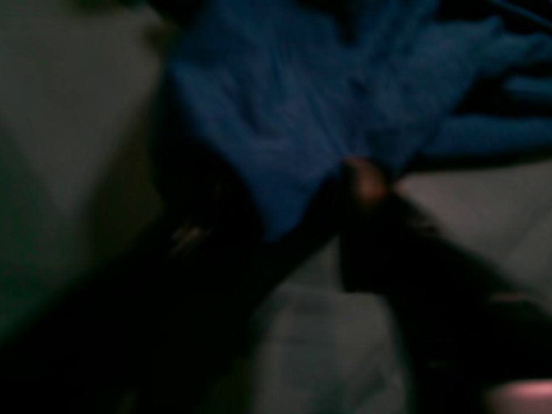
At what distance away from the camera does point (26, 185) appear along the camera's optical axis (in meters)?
0.124

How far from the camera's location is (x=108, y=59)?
5.46 inches

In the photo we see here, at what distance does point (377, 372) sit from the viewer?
0.137 m

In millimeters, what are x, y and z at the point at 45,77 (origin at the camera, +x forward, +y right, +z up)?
(132, -91, 51)

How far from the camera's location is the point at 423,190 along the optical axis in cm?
15.8

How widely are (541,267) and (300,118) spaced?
16.6 centimetres

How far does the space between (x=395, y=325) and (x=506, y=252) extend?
0.082m

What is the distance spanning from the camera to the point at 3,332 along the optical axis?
0.115m

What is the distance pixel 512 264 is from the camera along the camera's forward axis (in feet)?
0.536

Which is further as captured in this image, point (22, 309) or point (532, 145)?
point (532, 145)

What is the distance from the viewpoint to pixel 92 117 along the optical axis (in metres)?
0.133

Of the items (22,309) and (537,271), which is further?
(537,271)

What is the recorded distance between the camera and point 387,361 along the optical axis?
139 mm

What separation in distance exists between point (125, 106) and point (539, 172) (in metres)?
0.233

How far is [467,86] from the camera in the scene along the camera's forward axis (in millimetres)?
159

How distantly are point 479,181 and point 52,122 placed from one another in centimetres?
20.9

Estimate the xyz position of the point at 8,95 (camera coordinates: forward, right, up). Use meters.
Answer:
(0.128, -0.101, 0.042)

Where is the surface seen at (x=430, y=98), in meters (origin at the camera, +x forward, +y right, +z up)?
(0.152, 0.079, 0.055)

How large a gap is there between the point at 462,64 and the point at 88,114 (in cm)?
18.0

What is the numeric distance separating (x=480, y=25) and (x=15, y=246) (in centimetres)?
24.6
